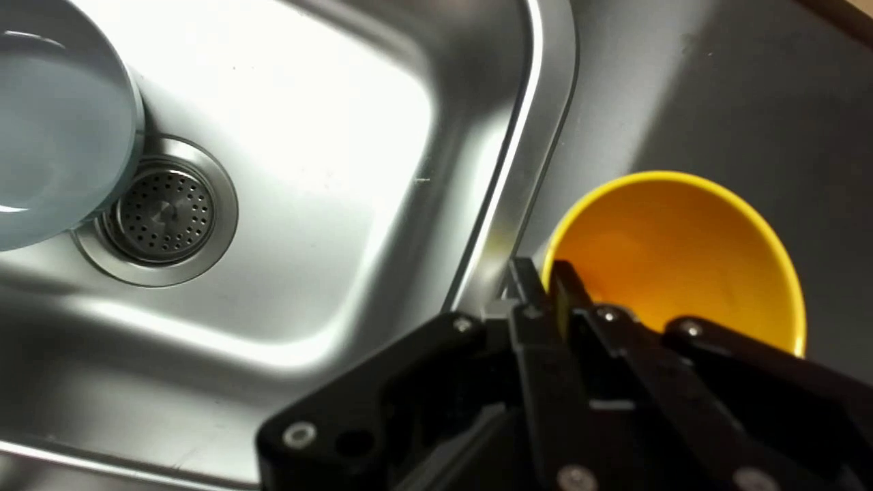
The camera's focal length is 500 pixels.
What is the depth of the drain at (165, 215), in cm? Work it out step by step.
Physical size ≈ 7.8 cm
Opposite edges: (132, 257), (197, 177)
Size in the image = √((197 − 132)² + (257 − 177)²) = 103 px
Depth = focal length × physical size ÷ size in the image = 500 × 7.8 ÷ 103 = 37.9 cm
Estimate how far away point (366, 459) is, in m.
0.087
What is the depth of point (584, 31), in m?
0.318
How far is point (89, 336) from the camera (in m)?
0.374
